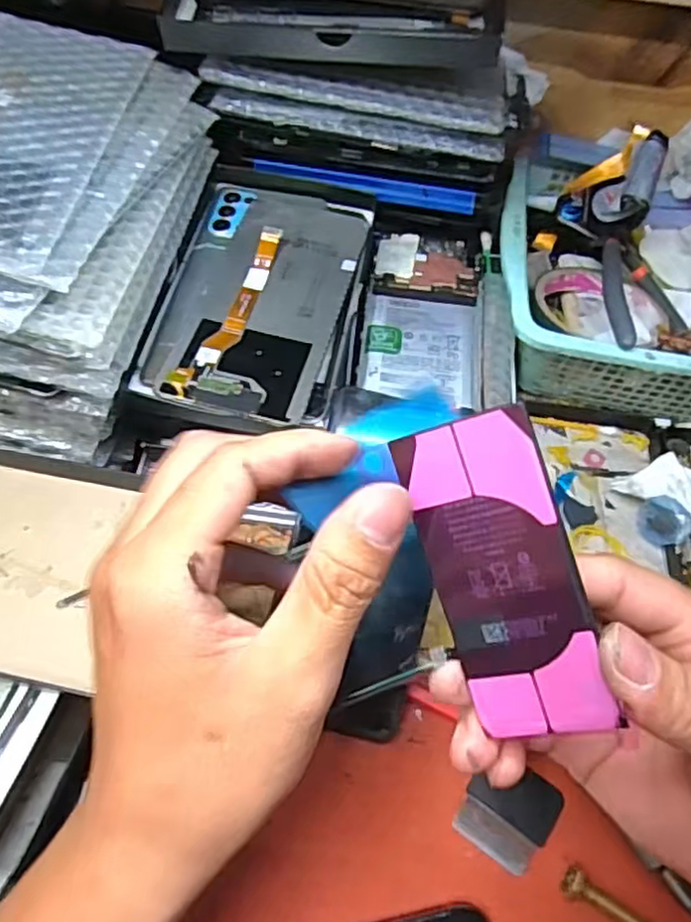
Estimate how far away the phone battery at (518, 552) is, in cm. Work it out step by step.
Edges: (457, 419), (558, 735)
Real span: about 10.0 cm
Span in the image = sqrt((558 - 457)^2 + (735 - 419)^2) = 332 px
Focal length: about 680 px
Distance from the camera = focal length * real span / span in the image = 680 * 10.0 / 332 = 20.5 cm
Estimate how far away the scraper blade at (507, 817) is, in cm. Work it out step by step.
Edges: (468, 783), (547, 840)
Real span: about 4.4 cm
Span in the image = sqrt((547 - 468)^2 + (840 - 783)^2) = 97 px
Distance from the camera = focal length * real span / span in the image = 680 * 4.4 / 97 = 30.8 cm
